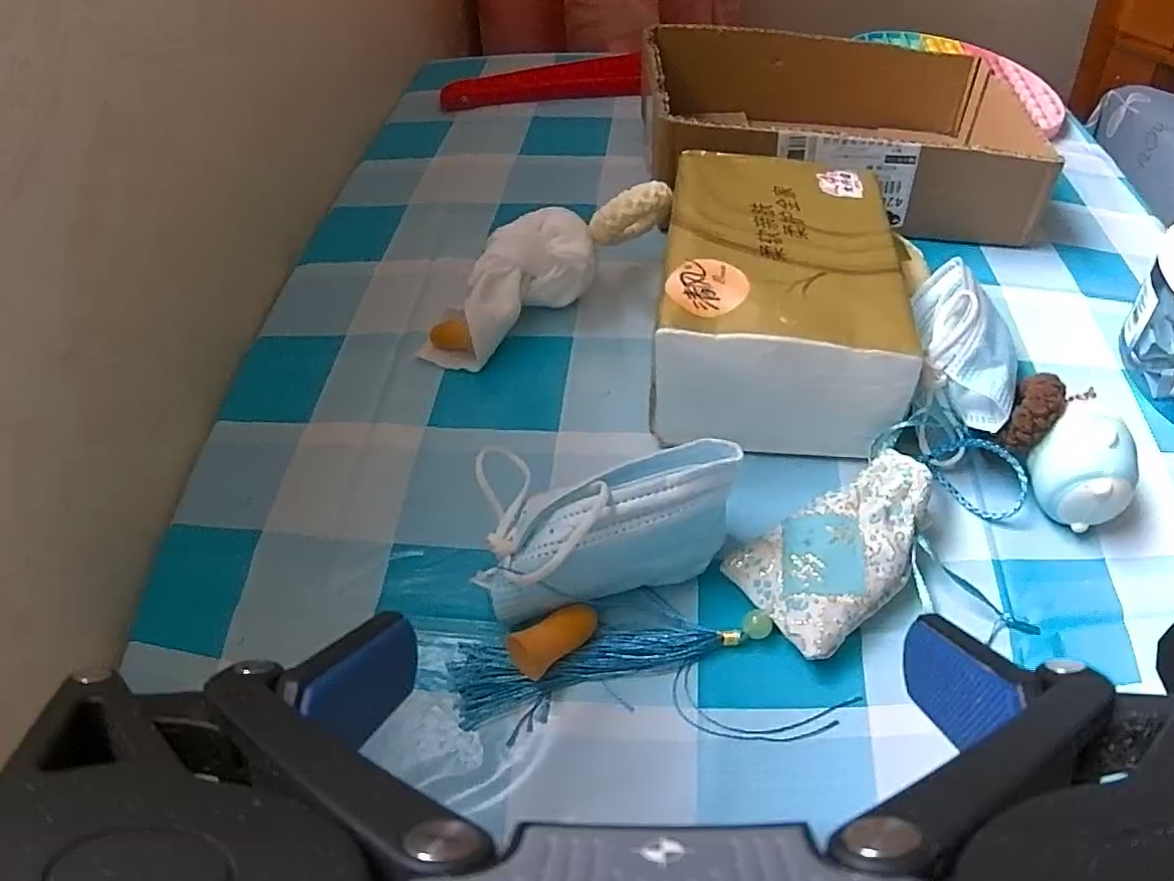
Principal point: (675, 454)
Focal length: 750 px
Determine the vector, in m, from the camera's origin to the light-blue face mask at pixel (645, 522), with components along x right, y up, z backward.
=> [-0.005, -0.024, -0.226]
